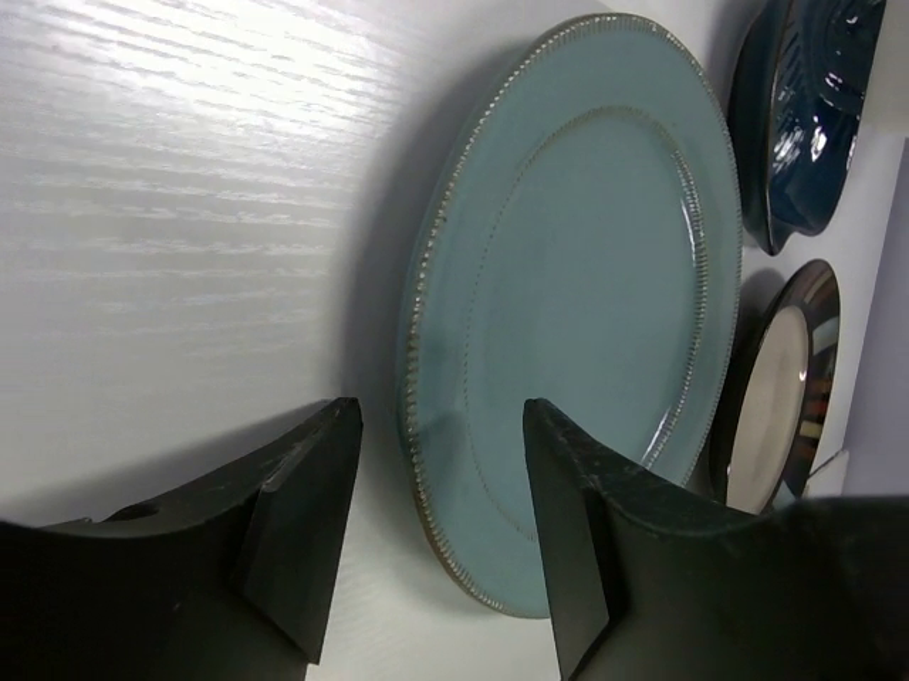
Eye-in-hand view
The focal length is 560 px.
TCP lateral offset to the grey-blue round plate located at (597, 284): right by 59 millimetres
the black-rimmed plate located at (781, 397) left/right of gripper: right
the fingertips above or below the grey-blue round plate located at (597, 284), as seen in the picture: below
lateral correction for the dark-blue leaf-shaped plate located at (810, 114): right
